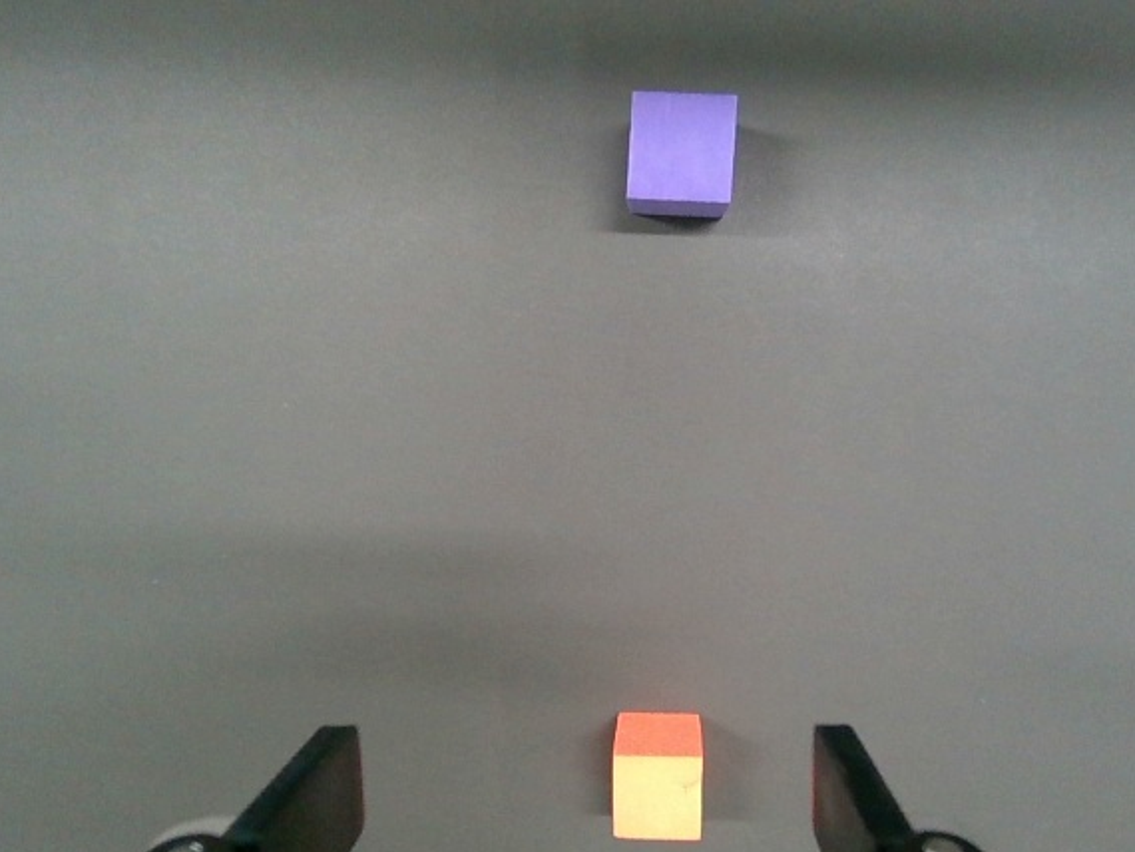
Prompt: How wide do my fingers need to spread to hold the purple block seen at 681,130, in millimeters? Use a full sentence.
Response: The span of the purple block seen at 681,130 from edge to edge is 60 millimeters.

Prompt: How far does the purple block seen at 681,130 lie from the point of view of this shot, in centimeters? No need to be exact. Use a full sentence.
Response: From the viewpoint of this photo, the purple block seen at 681,130 is 44 centimeters away.

